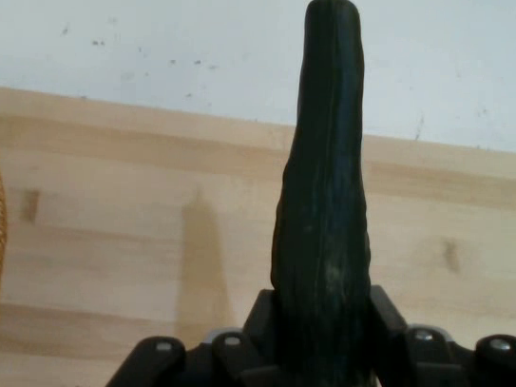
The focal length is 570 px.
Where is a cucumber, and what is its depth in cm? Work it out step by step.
Location: (323, 248)
Edge pixels: (278, 203), (365, 199)
Apparent size = √((365 − 278)² + (203 − 199)²) = 87 px
Real size ≈ 2.6 cm
Distance = focal length × real size ÷ apparent size = 570 × 2.6 ÷ 87 = 17.0 cm
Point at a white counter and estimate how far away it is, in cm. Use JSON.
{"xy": [145, 48], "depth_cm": 41.2}
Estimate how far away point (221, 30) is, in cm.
42.7
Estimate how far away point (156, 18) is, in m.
0.427
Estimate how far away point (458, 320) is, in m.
0.332
